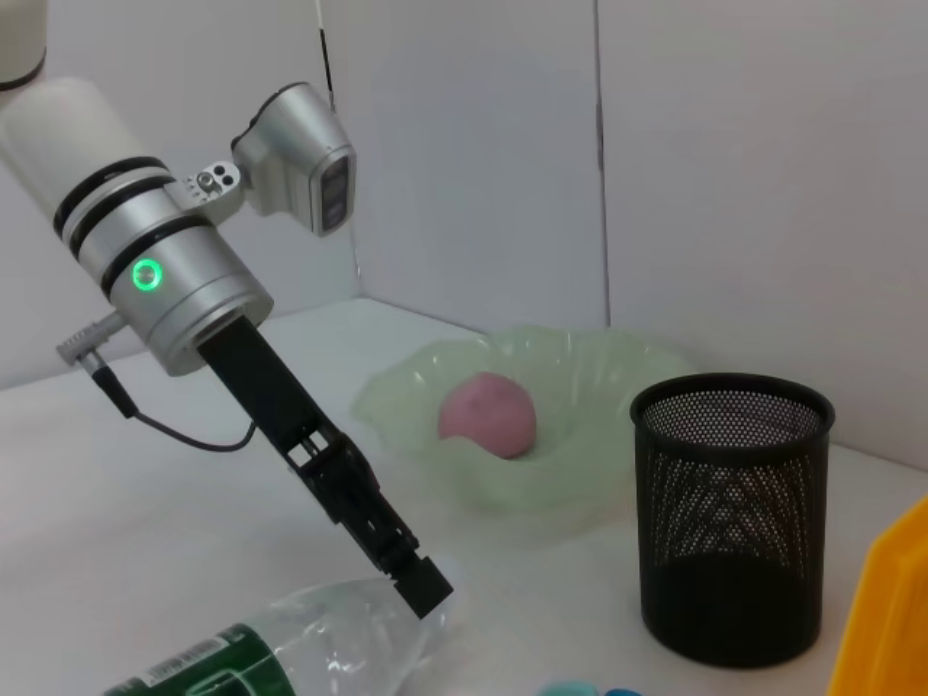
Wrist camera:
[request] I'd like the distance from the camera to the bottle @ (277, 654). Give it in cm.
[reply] 34.3 cm.
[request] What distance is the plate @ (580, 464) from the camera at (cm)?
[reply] 50.3 cm.
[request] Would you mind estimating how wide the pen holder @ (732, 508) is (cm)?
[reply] 7.5 cm.
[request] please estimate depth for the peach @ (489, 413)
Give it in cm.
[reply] 56.9 cm.
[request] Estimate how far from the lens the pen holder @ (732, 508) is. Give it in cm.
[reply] 34.9 cm.
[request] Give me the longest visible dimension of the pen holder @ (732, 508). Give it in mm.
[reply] 128 mm.
